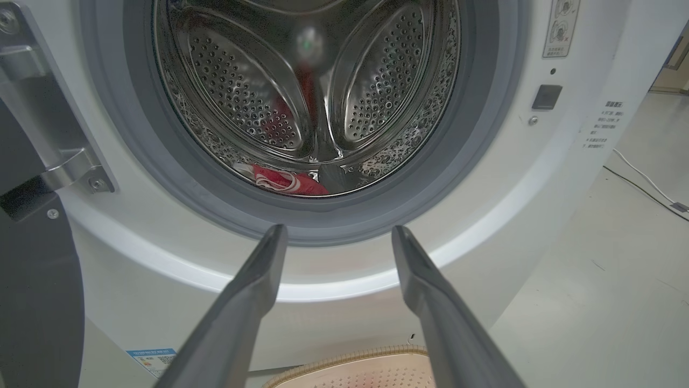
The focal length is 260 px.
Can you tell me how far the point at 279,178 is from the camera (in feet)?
1.060

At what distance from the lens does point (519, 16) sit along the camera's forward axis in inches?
6.91

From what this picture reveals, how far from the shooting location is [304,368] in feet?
1.059

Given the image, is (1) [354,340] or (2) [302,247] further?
(1) [354,340]

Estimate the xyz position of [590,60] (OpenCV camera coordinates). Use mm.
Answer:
(195, -104, 196)

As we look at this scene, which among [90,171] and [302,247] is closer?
[90,171]

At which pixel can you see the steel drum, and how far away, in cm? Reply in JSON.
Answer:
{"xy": [301, 97], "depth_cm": 52.3}

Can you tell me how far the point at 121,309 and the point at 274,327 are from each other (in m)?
0.175

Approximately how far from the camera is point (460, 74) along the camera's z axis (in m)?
0.227

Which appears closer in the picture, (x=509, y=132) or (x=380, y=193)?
(x=509, y=132)

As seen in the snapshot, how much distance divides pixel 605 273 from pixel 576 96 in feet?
2.288

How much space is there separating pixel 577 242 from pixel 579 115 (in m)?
0.722

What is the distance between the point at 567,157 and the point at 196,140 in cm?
35.9

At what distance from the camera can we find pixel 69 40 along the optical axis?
0.151 metres

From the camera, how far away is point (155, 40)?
199 millimetres

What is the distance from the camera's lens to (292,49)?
0.481 metres

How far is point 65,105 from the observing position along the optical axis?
17.0 centimetres

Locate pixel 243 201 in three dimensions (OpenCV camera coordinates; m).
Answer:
(-0.102, 0.012, 0.264)
